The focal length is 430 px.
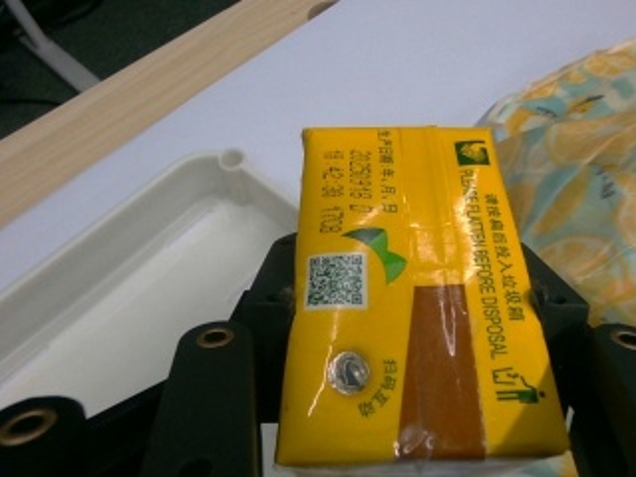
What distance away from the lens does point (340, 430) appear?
67 mm

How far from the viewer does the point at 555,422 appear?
6.5 centimetres

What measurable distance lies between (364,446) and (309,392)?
1.2cm

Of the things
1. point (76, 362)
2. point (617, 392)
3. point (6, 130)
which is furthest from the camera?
point (6, 130)

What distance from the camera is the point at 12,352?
0.797 ft

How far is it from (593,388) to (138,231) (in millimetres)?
248

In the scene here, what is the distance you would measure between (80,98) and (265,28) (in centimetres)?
17.1

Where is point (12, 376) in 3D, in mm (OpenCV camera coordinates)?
(-159, 73, 240)

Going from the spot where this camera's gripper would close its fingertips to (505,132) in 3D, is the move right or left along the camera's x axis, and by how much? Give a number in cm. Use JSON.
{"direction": "right", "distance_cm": 9.9}

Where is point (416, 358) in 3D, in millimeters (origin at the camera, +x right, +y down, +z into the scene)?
(17, 20, 72)

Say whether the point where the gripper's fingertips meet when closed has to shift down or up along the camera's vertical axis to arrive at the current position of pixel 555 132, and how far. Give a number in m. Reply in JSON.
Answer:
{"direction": "up", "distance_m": 0.060}

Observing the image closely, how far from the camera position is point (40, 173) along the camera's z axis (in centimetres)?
33.9

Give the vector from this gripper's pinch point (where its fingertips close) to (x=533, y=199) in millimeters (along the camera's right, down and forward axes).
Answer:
(81, -26, 82)

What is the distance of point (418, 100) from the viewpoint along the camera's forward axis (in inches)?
12.80

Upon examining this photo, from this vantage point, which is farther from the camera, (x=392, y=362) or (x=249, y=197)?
(x=249, y=197)

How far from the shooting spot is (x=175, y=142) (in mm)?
320

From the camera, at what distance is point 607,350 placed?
63mm

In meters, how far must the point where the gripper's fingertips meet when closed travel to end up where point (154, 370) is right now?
0.176

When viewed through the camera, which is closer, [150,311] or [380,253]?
[380,253]

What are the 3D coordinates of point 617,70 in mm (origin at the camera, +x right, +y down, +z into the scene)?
(230, -129, 310)

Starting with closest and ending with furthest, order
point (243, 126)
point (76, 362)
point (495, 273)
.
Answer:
point (495, 273), point (76, 362), point (243, 126)

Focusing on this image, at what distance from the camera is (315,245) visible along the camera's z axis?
84 mm

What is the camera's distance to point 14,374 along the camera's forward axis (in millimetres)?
241

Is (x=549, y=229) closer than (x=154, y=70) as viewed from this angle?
Yes

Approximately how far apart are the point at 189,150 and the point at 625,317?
27.9cm

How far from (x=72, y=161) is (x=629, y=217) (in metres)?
0.364
